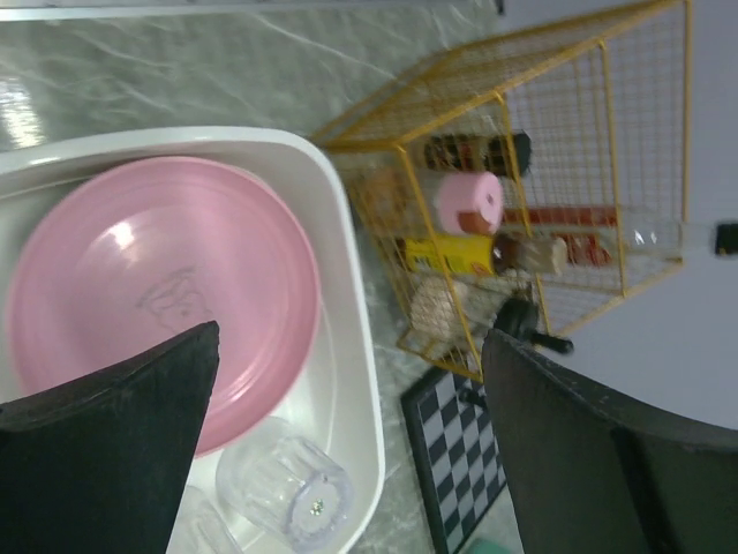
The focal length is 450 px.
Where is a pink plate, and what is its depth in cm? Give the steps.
Position in the image: (167, 245)
Edges: (28, 243), (310, 344)
Span in pixels = √((310 − 28)² + (344 − 243)²) = 300 px
True span ≈ 19.4 cm
Distance from the camera = focal length × true span ÷ span in pixels = 450 × 19.4 ÷ 300 = 29.1 cm
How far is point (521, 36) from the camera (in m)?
0.418
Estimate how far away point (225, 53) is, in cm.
33.0
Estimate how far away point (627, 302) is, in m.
0.635
